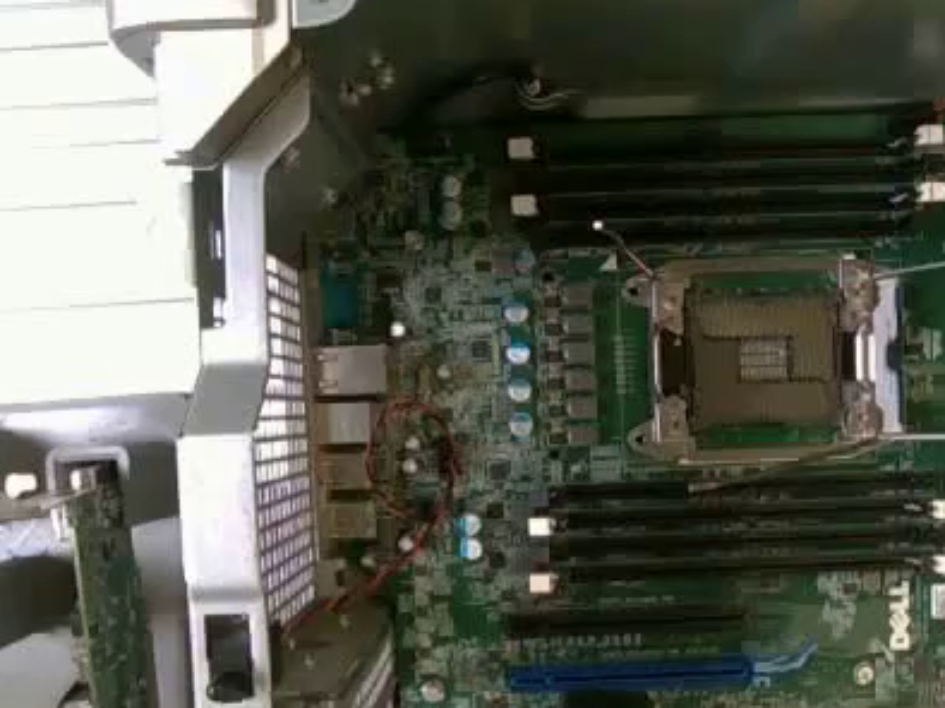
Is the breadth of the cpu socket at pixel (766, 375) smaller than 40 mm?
no
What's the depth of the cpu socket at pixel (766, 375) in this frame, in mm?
355 mm or so.
